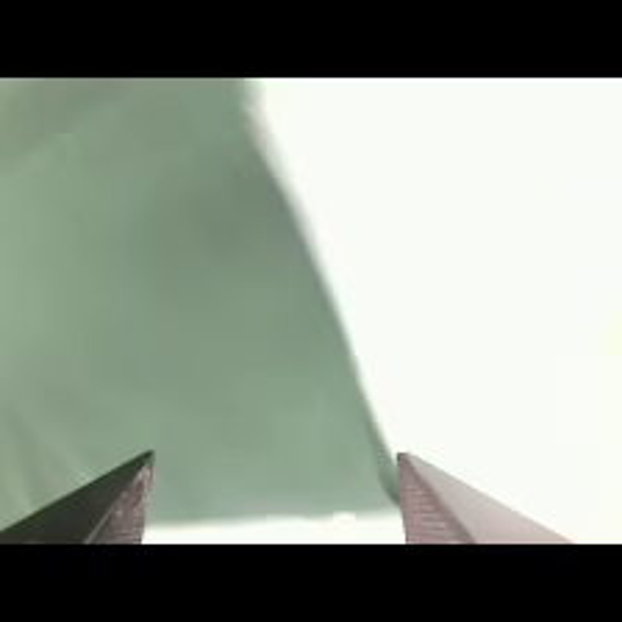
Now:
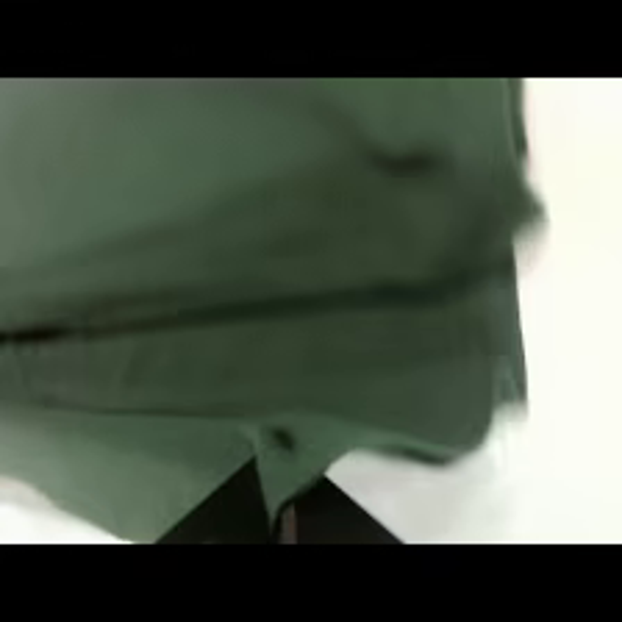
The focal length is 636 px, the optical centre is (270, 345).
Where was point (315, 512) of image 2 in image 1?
on the gripper
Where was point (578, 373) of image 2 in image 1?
out of view
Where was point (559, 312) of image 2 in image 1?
out of view
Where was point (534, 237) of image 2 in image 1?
out of view
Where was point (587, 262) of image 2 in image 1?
out of view
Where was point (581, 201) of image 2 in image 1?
out of view
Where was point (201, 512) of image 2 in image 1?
on the gripper
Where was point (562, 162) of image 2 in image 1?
out of view
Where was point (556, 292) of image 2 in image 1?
out of view
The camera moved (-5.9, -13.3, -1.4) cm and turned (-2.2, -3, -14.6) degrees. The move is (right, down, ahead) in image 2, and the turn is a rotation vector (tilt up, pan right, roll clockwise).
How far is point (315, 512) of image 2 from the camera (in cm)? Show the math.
Match in image 1: it moves with the camera, so can't triangulate
Depth ≈ 14.8 cm
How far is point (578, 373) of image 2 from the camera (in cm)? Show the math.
Match in image 1: out of view, so can't triangulate
Depth ≈ 20.9 cm
